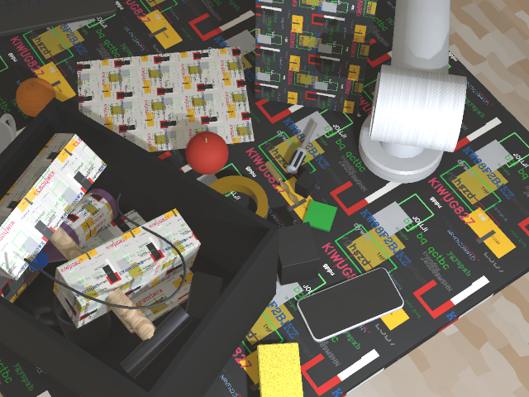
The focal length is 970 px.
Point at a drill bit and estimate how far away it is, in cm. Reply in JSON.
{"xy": [280, 180], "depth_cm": 162.5}
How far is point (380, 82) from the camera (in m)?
1.344
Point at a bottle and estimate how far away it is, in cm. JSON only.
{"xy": [81, 224], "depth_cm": 143.7}
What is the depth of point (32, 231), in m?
1.358
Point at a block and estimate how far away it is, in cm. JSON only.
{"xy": [305, 184], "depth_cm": 159.5}
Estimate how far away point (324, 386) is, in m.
1.456
